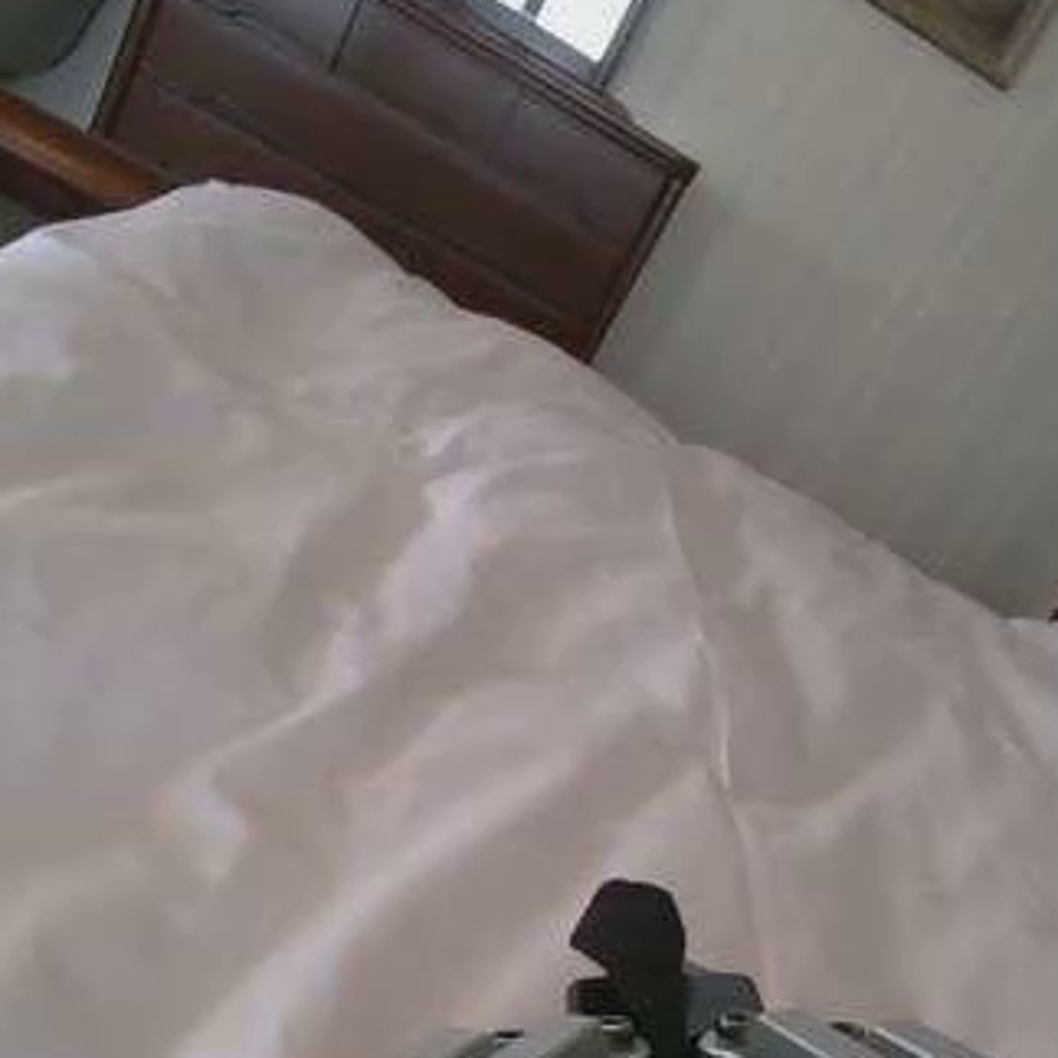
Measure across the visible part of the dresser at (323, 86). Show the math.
True size ≈ 114.3 cm
Edges: (138, 3), (655, 235)
Size in the image = √((655 - 138)² + (235 - 3)²) = 567 px
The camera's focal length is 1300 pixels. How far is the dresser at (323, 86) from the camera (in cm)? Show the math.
Distance from the camera = focal length · true size / size in the image = 1300 · 114.3 / 567 = 262.1 cm
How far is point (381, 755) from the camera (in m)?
0.503
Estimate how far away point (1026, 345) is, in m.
3.408
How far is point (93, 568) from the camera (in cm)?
48.7
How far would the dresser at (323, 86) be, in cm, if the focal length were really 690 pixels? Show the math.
Distance from the camera = focal length · true size / size in the image = 690 · 114.3 / 567 = 139.1 cm
